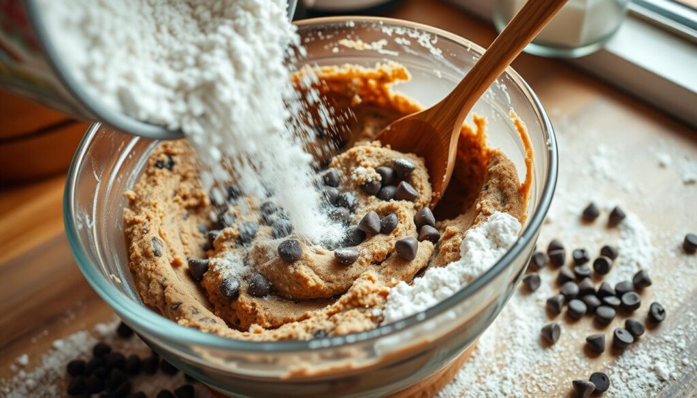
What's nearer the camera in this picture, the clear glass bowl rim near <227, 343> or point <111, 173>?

the clear glass bowl rim near <227, 343>

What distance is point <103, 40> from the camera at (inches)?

~16.1 in

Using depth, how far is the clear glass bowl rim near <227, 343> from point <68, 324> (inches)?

~7.8 in

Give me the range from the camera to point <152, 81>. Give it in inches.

~16.9 in

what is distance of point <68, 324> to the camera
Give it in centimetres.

~58.2 cm

